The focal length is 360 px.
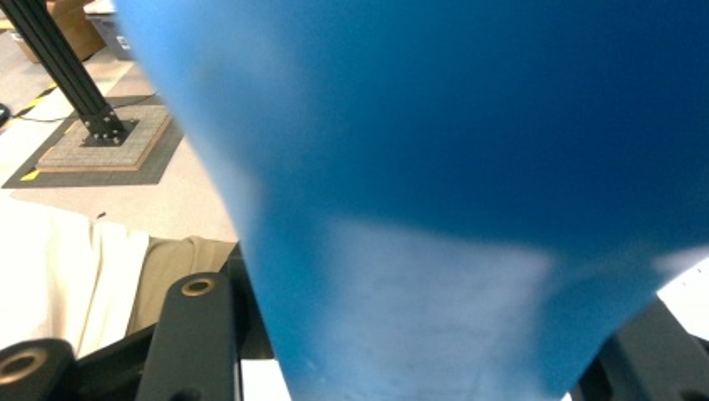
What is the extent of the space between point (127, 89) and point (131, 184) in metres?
0.698

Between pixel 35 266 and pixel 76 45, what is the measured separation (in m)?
2.085

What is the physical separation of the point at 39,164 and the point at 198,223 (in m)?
0.737

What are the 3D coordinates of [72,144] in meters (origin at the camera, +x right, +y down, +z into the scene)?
(-1.105, -0.217, 1.416)

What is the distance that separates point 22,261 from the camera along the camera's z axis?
28.5cm

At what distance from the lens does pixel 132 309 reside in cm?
31.8

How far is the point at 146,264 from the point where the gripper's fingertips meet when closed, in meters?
0.321

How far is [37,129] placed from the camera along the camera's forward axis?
149.2 cm

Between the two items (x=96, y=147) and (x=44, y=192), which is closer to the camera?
(x=44, y=192)

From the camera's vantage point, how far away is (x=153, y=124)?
1501mm

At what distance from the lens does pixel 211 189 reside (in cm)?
124.1

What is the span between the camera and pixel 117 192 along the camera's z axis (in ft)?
4.121

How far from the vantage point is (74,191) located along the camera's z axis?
126.9cm

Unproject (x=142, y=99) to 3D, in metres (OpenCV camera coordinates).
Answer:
(-0.959, -0.456, 1.641)

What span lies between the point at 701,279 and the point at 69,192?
1602 millimetres

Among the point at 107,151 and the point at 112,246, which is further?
the point at 107,151

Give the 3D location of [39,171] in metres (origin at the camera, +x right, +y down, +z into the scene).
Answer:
(-1.162, -0.105, 1.330)

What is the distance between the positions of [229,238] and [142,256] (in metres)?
0.758

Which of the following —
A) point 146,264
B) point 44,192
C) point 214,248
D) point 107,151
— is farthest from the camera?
point 107,151

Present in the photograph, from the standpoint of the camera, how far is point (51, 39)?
3.672ft

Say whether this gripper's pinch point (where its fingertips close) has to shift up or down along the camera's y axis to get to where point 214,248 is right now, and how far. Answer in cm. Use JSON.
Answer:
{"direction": "down", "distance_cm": 4.5}

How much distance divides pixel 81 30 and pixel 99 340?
7.116 ft

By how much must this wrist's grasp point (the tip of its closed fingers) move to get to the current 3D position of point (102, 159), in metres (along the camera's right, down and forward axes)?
(-0.949, -0.157, 1.237)

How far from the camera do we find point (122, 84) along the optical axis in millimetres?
1745

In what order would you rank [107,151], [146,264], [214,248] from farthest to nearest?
[107,151], [214,248], [146,264]

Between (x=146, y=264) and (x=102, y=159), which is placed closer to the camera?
(x=146, y=264)
